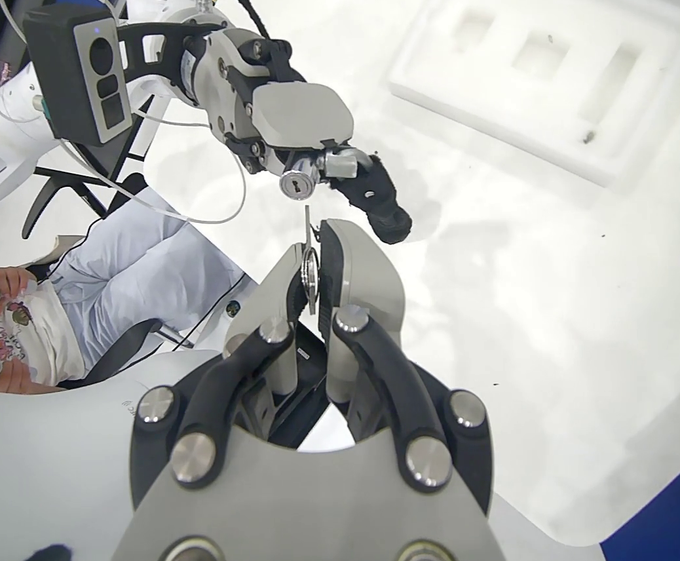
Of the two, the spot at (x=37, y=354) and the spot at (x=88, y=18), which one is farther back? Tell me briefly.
That's the spot at (x=37, y=354).
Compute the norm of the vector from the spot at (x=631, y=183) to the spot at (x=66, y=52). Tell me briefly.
My estimate is 537 mm.
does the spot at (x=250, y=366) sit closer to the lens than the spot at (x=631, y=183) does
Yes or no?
Yes.
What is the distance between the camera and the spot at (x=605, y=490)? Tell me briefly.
I'd say 397 mm.
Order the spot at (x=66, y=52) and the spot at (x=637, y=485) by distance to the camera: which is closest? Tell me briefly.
Should be the spot at (x=66, y=52).
